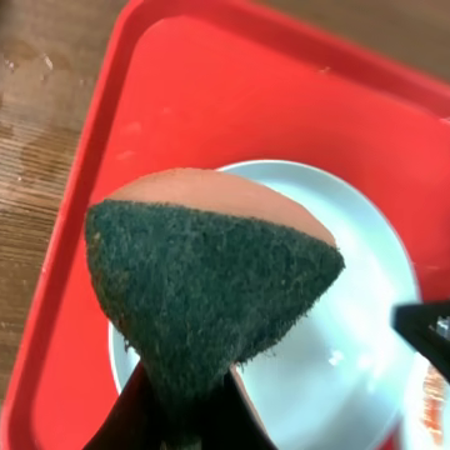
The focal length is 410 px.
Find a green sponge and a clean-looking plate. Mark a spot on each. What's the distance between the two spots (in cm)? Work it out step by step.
Green sponge: pixel (210, 279), depth ≈ 7.2 cm
Clean-looking plate: pixel (326, 380), depth ≈ 25.3 cm
Gap in the image plane ≈ 12.1 cm
Depth gap = 25.3 − 7.2 = 18.1 cm
Total distance = √(gap in the image plane² + depth gap²) = √(12.1² + 18.1²) = 21.8 cm
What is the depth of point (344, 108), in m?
0.267
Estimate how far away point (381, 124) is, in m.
0.273
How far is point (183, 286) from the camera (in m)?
0.071
